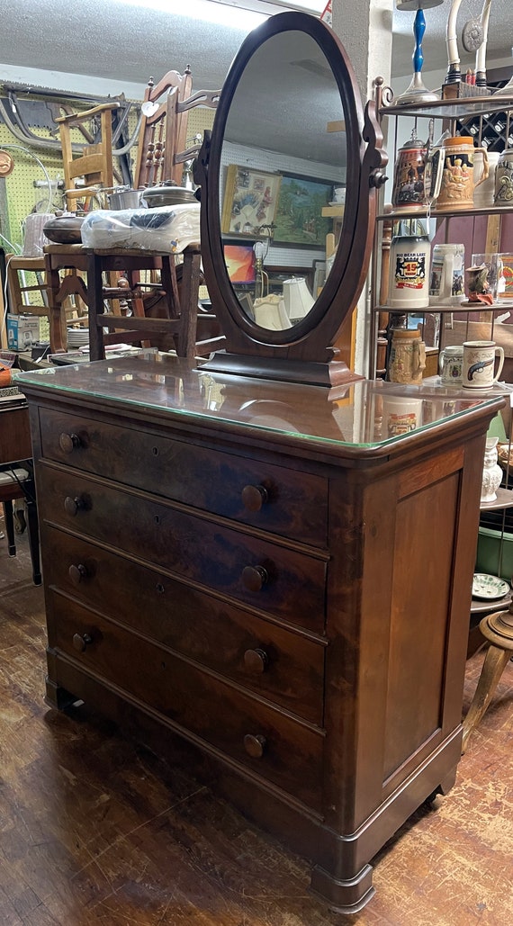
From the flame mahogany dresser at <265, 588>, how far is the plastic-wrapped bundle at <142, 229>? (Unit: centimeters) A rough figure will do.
Approx. 136 cm.
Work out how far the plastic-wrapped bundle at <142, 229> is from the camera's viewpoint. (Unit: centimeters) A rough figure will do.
Approx. 294 cm.
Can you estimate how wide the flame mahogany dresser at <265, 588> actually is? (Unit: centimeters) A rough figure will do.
Approx. 117 cm.
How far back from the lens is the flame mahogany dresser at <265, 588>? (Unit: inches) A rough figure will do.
Approx. 81 in.
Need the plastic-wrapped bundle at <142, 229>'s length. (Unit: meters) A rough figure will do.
Approx. 0.35 m.
